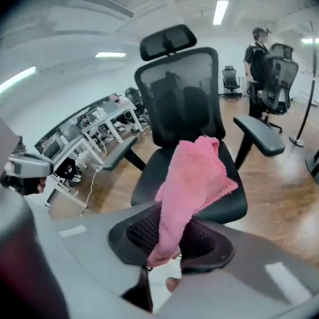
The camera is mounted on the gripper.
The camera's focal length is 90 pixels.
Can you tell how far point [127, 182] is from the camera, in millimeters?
1258
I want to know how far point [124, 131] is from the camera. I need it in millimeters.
2884
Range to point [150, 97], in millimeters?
490
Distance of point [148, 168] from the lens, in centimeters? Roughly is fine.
54
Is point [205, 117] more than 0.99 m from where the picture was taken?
No.
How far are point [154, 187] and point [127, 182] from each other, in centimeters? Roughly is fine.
95
